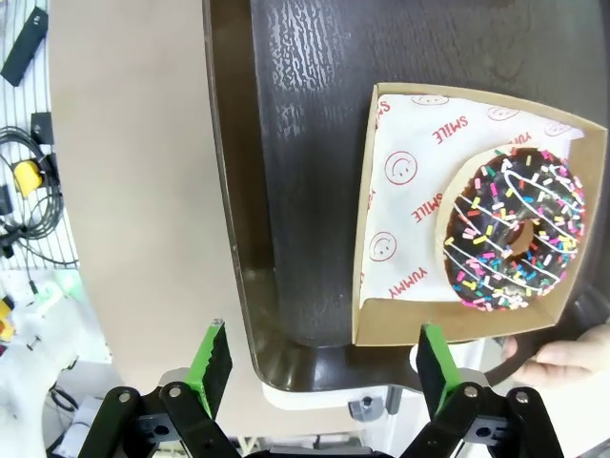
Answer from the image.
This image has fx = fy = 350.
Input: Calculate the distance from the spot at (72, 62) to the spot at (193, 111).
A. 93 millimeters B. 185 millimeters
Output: B
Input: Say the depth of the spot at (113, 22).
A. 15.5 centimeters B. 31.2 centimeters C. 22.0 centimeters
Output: B
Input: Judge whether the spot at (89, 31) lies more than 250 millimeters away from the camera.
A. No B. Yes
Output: B
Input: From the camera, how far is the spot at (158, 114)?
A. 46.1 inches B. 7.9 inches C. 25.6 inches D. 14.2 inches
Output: D
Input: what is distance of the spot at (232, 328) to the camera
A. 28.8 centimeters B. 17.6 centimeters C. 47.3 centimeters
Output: C
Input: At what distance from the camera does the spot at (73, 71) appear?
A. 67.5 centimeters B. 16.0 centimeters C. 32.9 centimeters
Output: C
